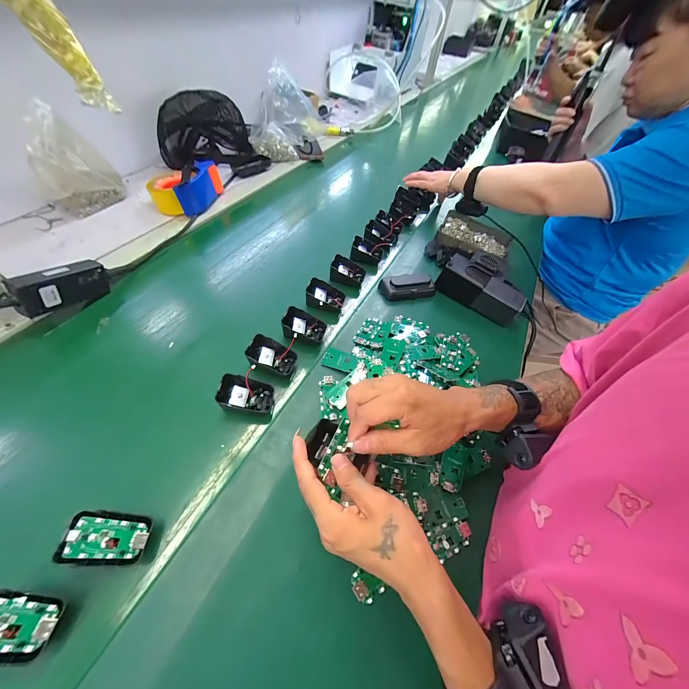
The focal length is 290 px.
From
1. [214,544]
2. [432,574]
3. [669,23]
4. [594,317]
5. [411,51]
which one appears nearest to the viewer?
[432,574]

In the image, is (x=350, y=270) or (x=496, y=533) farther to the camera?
(x=350, y=270)

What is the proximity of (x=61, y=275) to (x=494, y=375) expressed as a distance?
0.69 metres

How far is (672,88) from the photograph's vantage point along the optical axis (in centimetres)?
55.1

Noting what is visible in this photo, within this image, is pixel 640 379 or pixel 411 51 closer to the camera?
pixel 640 379

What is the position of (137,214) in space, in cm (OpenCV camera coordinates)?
(-45.4, -28.4, 63.4)

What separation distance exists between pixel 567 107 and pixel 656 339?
81.0 centimetres

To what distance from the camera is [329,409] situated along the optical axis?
1.307 ft

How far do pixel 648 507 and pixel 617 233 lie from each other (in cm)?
64.7

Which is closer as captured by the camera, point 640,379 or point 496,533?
point 640,379

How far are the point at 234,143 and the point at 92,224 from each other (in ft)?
1.45

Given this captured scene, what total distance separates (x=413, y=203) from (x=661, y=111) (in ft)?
1.69

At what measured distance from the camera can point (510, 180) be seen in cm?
57.9

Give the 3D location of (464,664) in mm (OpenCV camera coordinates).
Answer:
(84, 225, 204)

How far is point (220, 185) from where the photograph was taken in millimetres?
686

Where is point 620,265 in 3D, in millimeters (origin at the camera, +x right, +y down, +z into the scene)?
(612, -175, 641)

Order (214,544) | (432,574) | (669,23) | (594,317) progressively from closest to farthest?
1. (432,574)
2. (214,544)
3. (669,23)
4. (594,317)

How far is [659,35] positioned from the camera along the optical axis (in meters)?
0.51

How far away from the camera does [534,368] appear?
34.06 inches

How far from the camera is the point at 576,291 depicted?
70.4 cm

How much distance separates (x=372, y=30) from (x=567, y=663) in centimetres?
187.5

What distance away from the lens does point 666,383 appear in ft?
0.69

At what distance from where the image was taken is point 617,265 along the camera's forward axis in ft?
2.11
